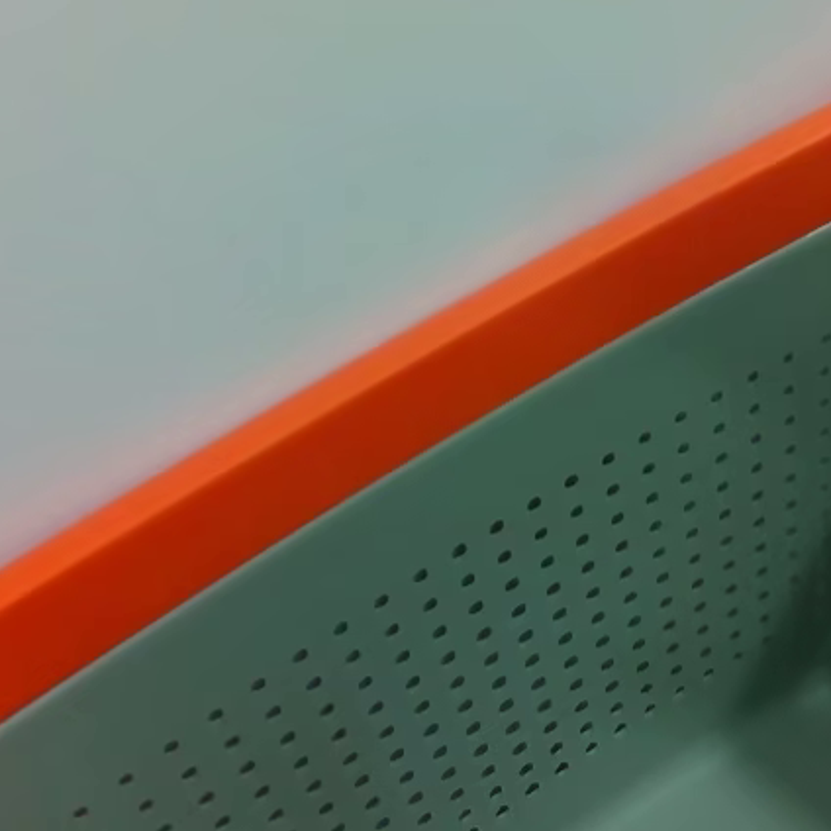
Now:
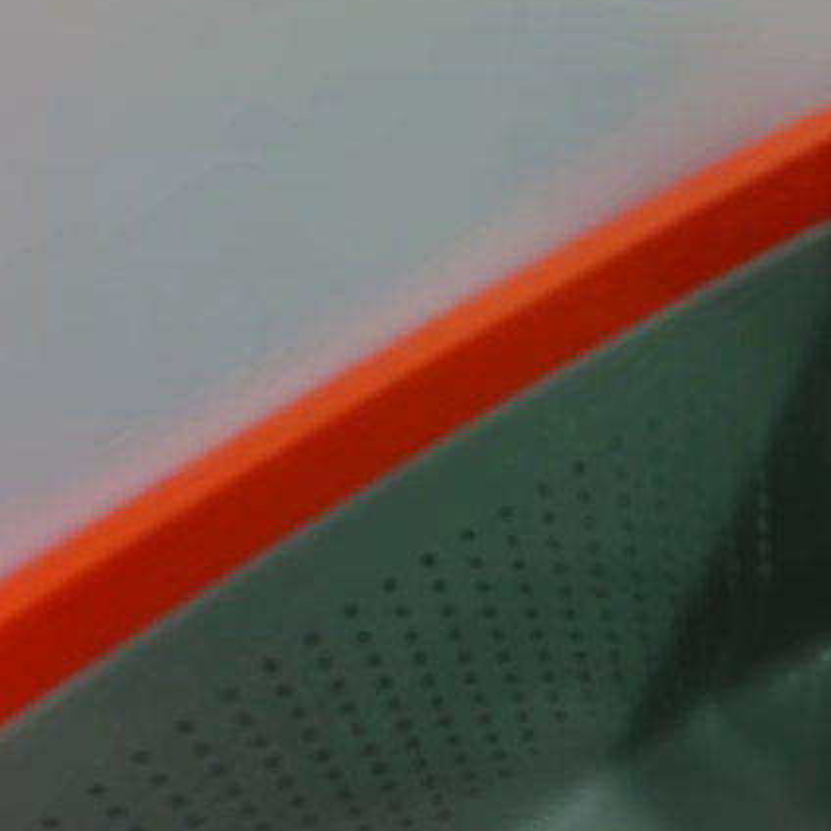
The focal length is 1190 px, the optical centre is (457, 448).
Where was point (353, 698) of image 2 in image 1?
[489, 620]
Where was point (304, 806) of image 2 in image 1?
[434, 734]
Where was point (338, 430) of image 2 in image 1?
[500, 326]
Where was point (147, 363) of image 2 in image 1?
[330, 245]
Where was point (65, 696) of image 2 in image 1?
[235, 574]
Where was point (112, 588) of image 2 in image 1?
[287, 466]
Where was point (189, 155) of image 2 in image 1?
[389, 31]
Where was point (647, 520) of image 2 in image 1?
[774, 463]
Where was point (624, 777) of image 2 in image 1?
[733, 747]
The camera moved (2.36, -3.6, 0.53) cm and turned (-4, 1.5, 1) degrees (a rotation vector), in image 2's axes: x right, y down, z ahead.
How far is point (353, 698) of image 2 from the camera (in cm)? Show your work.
In image 1: (489, 620)
Lens distortion: small
Corrected for the turn = (489, 620) rotated by (4, -1.5, -1) degrees = (460, 536)
Shift in y = 536 − 698 = -162 px
Pixels from centre = 536 − 448 = 88 px
Depth = (focal length × move down − pixels from centre × move ahead) / shift = (1190 × (-3.6) − 88 × 0.53) / (-162) = (-4284 − 46.64) / (-162) = -4330.64 / (-162) = 26.7 cm
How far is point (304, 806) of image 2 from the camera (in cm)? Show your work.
In image 1: (434, 734)
Lens distortion: small
Corrected for the turn = (434, 734) rotated by (4, -1.5, -1) degrees = (408, 648)
Shift in y = 648 − 806 = -158 px
Pixels from centre = 648 − 448 = 200 px
Depth = (focal length × move down − pixels from centre × move ahead) / shift = (1190 × (-3.6) − 200 × 0.53) / (-158) = (-4284 − 106) / (-158) = -4390 / (-158) = 27.8 cm
